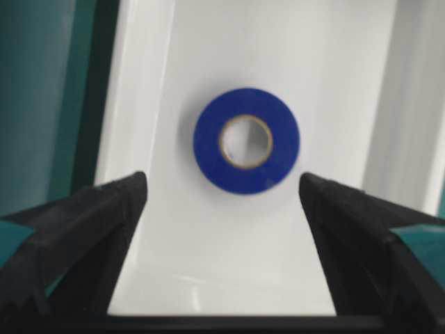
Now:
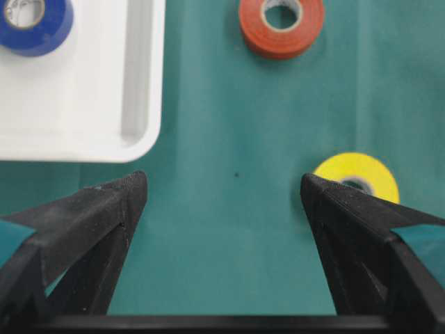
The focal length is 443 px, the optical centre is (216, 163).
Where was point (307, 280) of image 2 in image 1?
out of view
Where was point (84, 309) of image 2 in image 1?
on the gripper
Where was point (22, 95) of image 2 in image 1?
[226, 235]
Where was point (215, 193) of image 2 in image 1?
out of view
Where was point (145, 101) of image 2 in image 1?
hidden
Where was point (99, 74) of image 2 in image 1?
hidden
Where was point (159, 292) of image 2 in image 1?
out of view
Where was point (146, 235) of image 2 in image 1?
out of view
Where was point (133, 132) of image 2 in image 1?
hidden
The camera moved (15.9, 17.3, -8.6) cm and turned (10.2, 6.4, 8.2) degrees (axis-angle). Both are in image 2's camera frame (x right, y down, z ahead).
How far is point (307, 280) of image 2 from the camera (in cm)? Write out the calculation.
Same point in image 1: out of view, so can't triangulate
Depth by eye ~ 37.6 cm
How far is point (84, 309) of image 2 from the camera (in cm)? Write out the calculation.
Same point in image 1: it moves with the camera, so can't triangulate
Depth by eye ~ 12.3 cm
